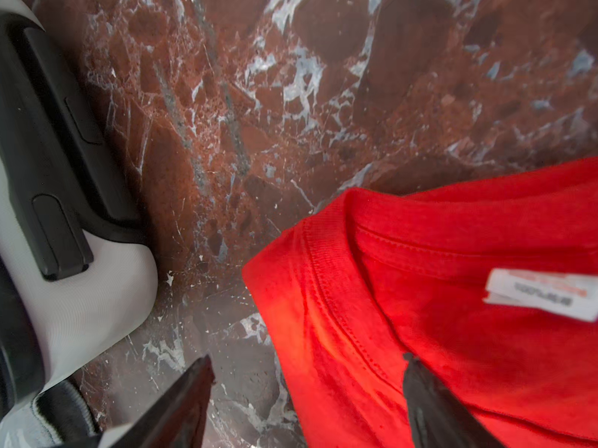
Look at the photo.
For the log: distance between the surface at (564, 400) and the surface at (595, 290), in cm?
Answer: 4.0 cm
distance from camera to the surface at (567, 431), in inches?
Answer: 3.6 in
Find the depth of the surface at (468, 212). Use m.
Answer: 0.096 m
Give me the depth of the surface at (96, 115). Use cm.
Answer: 23.4 cm
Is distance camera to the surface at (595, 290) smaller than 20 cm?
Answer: Yep
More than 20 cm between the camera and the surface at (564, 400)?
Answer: Nope
